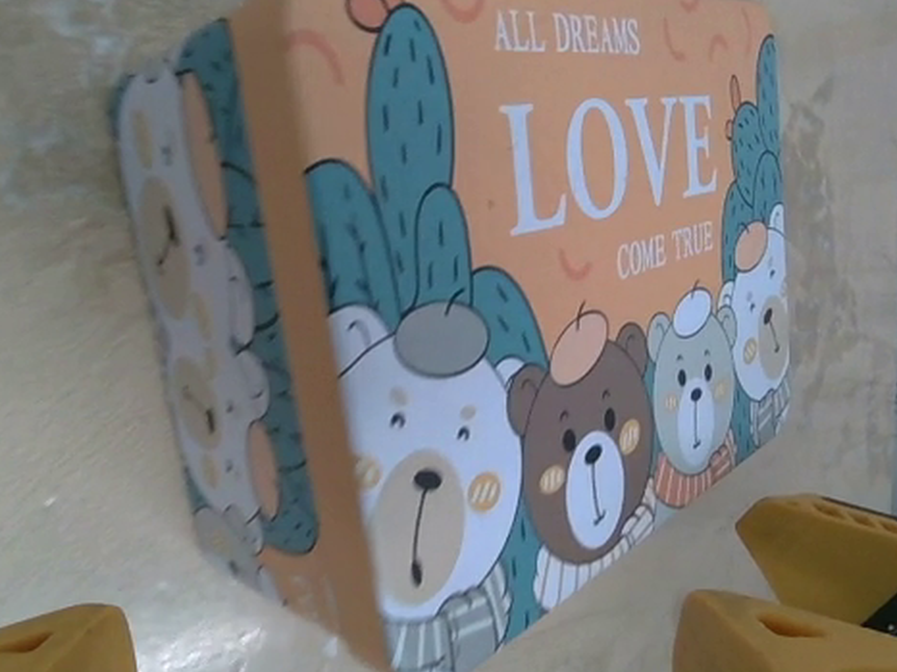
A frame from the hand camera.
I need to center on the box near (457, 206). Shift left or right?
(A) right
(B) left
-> A
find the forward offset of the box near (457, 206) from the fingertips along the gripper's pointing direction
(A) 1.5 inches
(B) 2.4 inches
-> B
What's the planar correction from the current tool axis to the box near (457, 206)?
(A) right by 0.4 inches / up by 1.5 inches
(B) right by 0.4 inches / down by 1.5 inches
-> A
